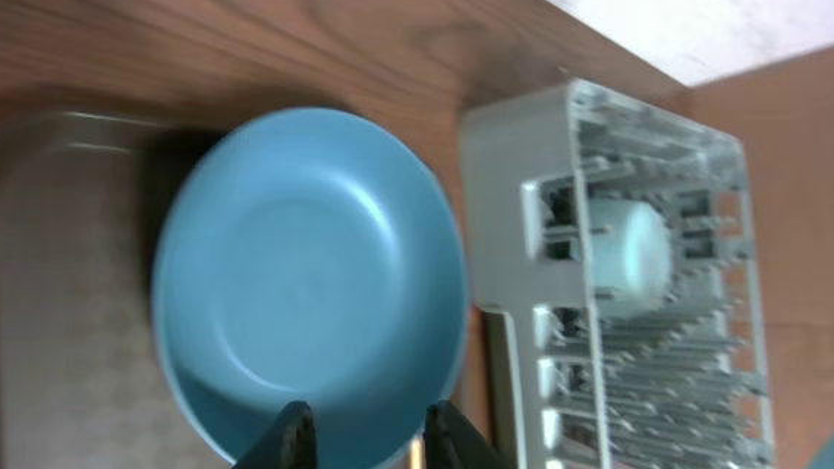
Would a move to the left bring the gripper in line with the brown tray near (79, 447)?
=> yes
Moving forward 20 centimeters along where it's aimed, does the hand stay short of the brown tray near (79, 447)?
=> no
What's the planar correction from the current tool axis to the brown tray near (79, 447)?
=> left 13.3 centimeters, down 10.1 centimeters
